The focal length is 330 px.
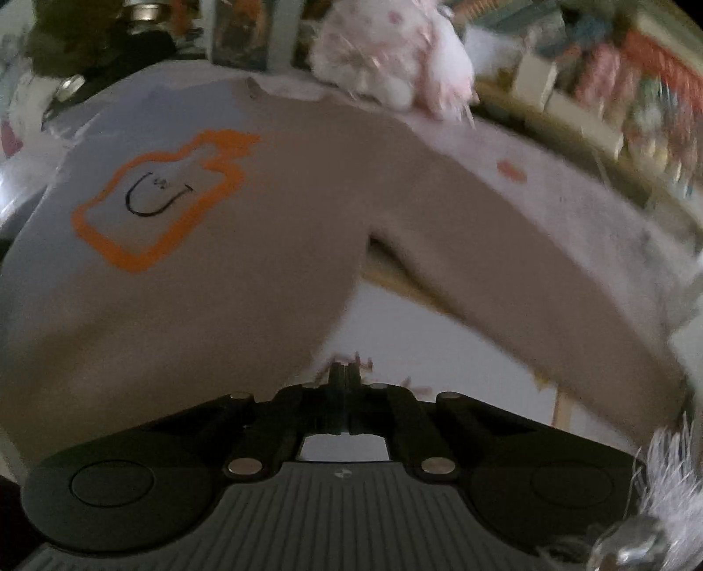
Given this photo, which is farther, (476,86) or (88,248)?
(476,86)

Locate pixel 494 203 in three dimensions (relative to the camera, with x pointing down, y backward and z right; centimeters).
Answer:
(-7.6, -24.8, 12.9)

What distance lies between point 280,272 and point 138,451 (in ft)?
0.480

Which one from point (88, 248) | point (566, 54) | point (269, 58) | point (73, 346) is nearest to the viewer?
point (73, 346)

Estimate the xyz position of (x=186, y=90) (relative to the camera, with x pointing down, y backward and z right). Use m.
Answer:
(-0.286, -0.357, -0.219)

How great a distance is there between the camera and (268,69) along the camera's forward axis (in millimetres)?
405

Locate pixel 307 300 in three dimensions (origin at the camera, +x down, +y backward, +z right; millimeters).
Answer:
(4, -183, -19)

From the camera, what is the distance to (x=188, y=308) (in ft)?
0.574

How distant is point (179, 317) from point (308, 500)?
0.502 ft

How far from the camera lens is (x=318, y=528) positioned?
0.135 ft

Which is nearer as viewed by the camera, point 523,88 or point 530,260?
point 530,260

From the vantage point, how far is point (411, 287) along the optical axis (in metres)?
0.203

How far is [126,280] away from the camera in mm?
183

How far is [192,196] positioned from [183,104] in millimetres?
211

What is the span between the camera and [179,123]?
0.303 metres

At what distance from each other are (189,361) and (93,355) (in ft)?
0.222

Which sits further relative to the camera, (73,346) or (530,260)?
(530,260)

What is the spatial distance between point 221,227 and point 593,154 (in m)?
0.451

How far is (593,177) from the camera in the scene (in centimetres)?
32.5

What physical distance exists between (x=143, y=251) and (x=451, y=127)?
0.347 meters

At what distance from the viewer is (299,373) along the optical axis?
0.166m

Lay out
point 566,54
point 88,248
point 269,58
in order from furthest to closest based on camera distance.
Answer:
1. point 269,58
2. point 566,54
3. point 88,248

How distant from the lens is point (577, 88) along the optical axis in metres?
0.296
